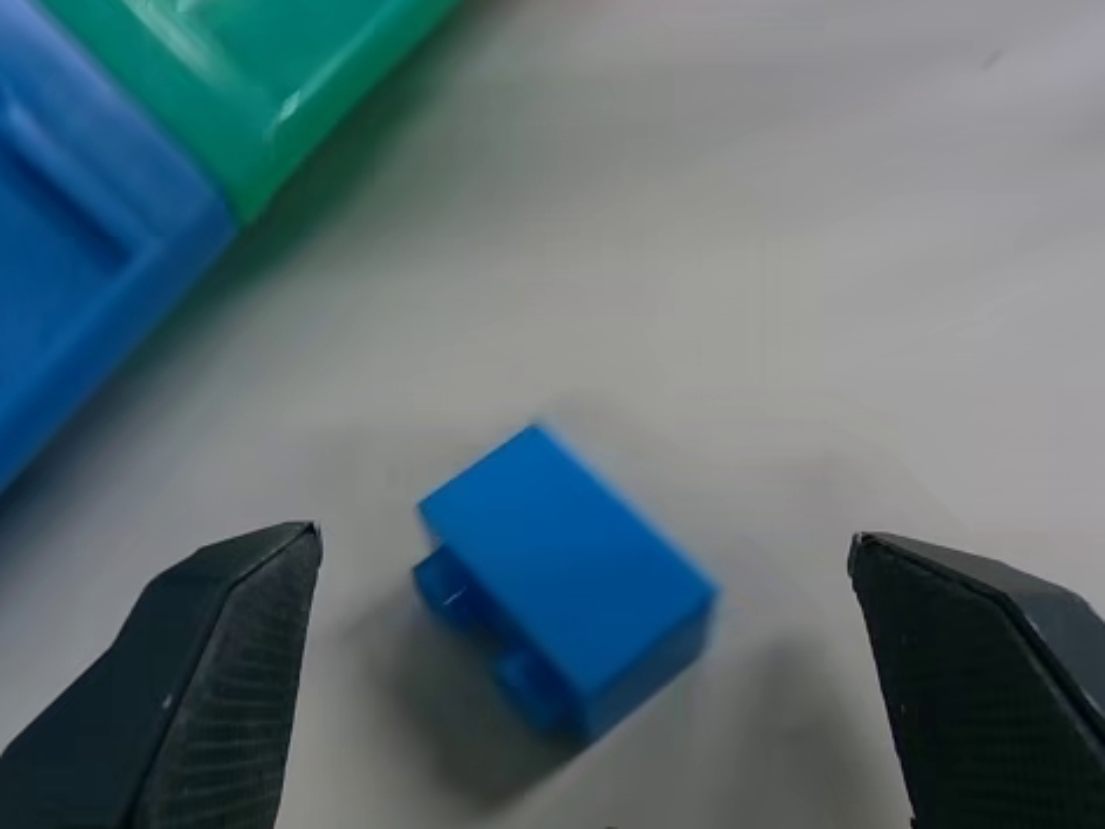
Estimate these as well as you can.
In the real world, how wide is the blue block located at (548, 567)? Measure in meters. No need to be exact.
0.02 m
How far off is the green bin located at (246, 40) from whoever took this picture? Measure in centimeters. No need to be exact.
13 cm
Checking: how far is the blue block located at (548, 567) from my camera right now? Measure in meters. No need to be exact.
0.10 m
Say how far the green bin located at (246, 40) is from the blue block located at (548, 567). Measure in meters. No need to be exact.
0.09 m
